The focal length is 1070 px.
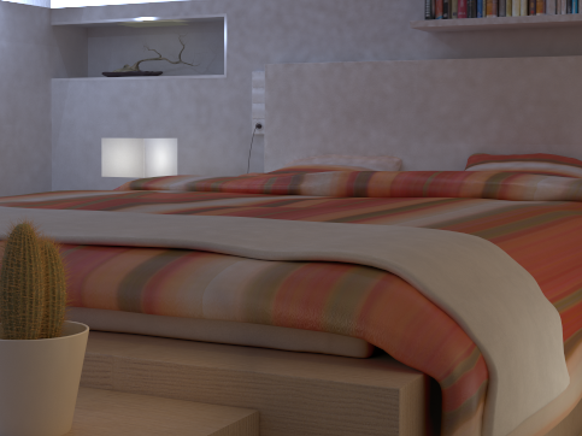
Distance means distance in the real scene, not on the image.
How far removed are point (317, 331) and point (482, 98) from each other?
9.47 ft

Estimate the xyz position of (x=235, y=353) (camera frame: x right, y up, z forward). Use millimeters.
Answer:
(-83, -204, 1627)

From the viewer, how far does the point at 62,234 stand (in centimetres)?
194

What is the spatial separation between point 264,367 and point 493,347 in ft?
1.12

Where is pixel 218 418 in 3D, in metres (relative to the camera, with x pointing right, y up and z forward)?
(-0.10, -0.27, 1.46)

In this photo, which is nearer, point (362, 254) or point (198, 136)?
point (362, 254)

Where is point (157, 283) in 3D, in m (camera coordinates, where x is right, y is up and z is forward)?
(-0.21, -0.10, 1.69)

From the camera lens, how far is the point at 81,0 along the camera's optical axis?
5.31m

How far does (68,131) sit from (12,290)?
13.7ft

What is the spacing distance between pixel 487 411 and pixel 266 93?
3326 mm

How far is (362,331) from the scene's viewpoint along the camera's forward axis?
4.99ft

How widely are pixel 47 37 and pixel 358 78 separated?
176 centimetres

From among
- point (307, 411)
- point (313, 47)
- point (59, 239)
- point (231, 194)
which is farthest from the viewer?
point (313, 47)

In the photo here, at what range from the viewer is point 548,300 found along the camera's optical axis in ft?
6.55

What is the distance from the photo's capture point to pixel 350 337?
5.20ft

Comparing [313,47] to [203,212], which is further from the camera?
[313,47]

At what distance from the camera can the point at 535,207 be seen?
9.29ft

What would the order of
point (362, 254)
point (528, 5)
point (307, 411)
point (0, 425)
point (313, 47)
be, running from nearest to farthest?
point (0, 425) < point (307, 411) < point (362, 254) < point (528, 5) < point (313, 47)

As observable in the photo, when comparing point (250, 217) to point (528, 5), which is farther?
point (528, 5)

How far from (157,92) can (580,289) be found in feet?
10.7

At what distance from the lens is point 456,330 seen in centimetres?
154

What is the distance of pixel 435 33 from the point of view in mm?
4493

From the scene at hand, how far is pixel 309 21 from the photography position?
4.75m
